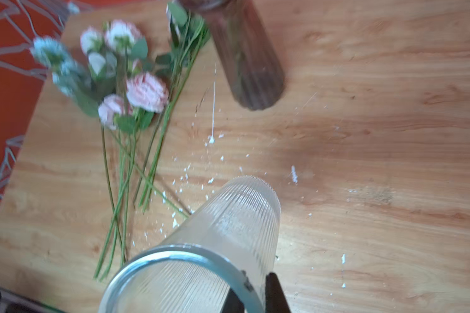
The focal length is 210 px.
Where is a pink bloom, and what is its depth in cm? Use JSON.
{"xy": [147, 91], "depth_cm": 40.9}
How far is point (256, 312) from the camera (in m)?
0.075
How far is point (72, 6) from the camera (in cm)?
66.0
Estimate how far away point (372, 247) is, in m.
0.308
